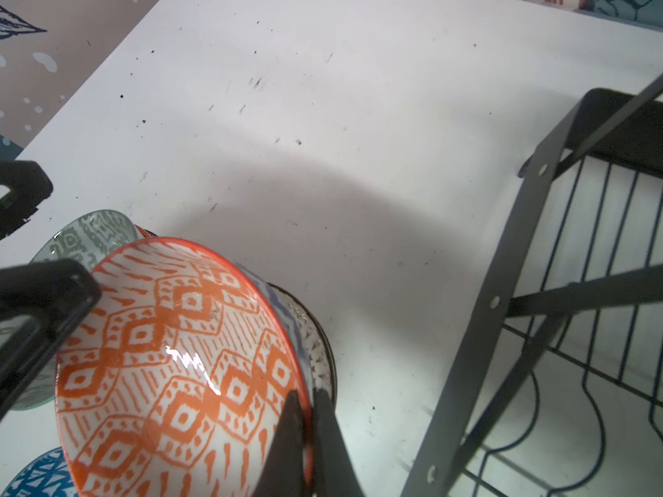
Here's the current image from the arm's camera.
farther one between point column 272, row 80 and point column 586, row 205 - Point column 272, row 80
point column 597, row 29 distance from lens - 12.1 inches
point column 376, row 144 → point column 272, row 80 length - 5.8 inches
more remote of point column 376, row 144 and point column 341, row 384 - Point column 376, row 144
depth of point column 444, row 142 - 11.0 inches
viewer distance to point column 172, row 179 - 11.5 inches
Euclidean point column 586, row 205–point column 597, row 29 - 8.0 inches
